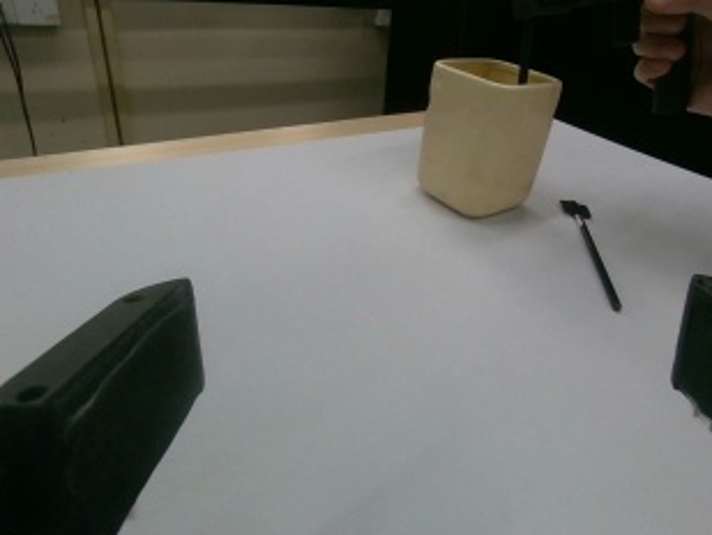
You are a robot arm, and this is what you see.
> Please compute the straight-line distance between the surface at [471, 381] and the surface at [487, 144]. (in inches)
about 7.7in
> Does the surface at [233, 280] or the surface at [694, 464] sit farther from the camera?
the surface at [233, 280]
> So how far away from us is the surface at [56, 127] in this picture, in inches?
about 52.8in
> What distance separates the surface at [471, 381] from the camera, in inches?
about 10.1in
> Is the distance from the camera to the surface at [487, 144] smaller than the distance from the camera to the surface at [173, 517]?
no
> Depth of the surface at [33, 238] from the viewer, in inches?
about 13.0in
